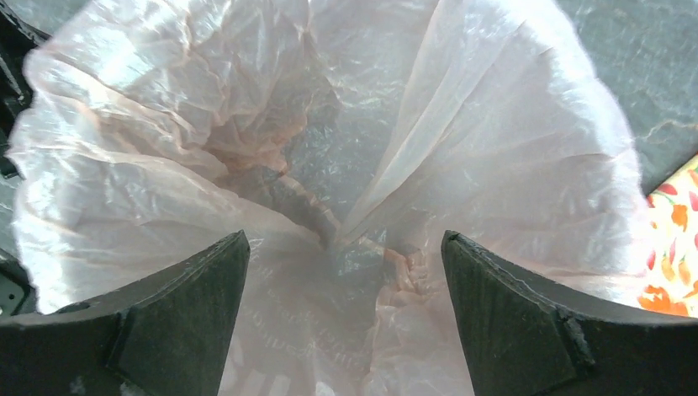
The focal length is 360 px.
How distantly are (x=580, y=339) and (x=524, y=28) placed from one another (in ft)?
0.445

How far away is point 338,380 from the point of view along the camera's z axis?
0.692 feet

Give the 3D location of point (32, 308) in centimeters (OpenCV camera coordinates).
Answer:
(-35.5, 12.4, 40.3)

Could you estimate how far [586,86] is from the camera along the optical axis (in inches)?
5.99

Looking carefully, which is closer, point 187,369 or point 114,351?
point 114,351

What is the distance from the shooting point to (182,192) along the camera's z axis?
0.608ft

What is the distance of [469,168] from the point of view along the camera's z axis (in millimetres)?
237

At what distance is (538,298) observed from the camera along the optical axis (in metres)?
0.081

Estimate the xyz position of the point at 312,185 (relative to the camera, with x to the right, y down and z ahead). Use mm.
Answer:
(-34, -11, 335)

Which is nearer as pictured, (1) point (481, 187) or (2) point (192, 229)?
(2) point (192, 229)

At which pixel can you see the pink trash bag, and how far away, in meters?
(283, 366), 0.227 meters

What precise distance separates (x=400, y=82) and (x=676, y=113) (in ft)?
1.376

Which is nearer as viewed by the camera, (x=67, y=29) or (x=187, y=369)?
(x=187, y=369)

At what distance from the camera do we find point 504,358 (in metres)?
0.093

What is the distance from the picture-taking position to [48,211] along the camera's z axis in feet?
0.468

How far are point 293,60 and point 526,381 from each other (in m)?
0.181

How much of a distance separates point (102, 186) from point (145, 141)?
0.085 ft

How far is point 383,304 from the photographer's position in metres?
0.300
